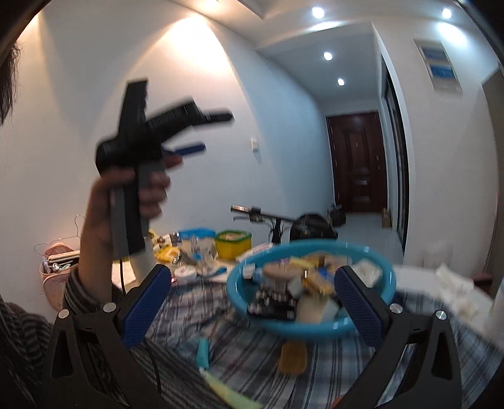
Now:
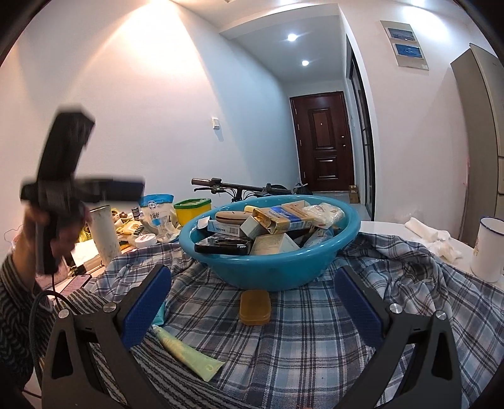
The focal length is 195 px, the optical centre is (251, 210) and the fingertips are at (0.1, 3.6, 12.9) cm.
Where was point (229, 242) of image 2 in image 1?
[279, 310]
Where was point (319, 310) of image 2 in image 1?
[348, 363]
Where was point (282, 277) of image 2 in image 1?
[321, 336]
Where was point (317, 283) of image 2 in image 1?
[349, 338]
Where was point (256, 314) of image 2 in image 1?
[294, 366]
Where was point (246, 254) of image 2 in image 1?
[292, 320]
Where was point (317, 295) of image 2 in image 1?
[347, 348]
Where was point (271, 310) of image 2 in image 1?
[307, 362]
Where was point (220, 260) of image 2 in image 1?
[269, 325]
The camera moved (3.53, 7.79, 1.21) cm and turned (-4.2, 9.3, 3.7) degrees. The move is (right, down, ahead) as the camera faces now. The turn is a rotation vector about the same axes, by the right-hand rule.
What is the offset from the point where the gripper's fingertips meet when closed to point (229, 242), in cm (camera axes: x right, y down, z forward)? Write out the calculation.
In image 1: (279, 310)
Lens distortion: too large to triangulate
Estimated depth ≈ 26.0 cm
Right of the camera = (x - centre x) × depth / focal length = (229 - 251) × 26.0 / 195 = -2.9 cm
Down from the camera = (y - centre y) × depth / focal length = (242 - 210) × 26.0 / 195 = 4.3 cm
Offset = (right, down, depth) - fingertips = (-2.9, 4.3, 26.0) - (0.1, 3.6, 12.9) = (-3.0, 0.7, 13.1) cm
Between the fingers? no
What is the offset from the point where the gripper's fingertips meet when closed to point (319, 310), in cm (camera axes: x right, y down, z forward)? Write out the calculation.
In image 1: (348, 363)
Lens distortion: too large to triangulate
Estimated depth ≈ 23.6 cm
Right of the camera ≈ 9.7 cm
Down from the camera ≈ 14.2 cm
Offset = (right, down, depth) - fingertips = (9.7, 14.2, 23.6) - (0.1, 3.6, 12.9) = (9.6, 10.6, 10.7) cm
Between the fingers? no
